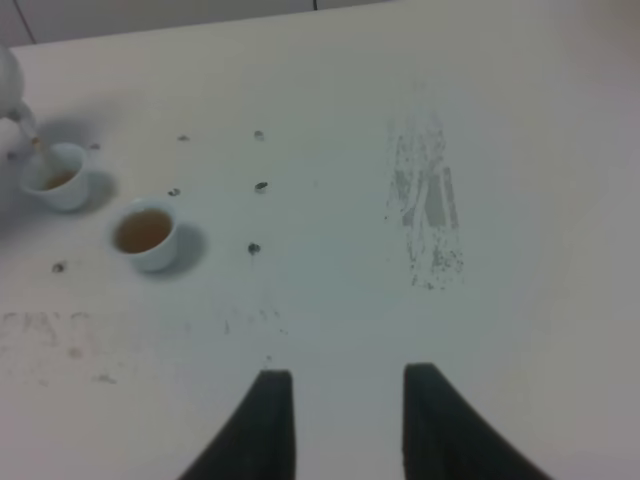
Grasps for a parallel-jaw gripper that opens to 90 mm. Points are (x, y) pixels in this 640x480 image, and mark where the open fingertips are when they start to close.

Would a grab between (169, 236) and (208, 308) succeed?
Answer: No

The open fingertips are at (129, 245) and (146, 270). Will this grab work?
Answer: No

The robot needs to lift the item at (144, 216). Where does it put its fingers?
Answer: [[99, 267], [194, 215]]

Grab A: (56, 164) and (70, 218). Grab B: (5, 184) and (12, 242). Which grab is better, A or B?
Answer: A

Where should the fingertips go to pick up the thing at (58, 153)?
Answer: [[20, 211], [103, 161]]

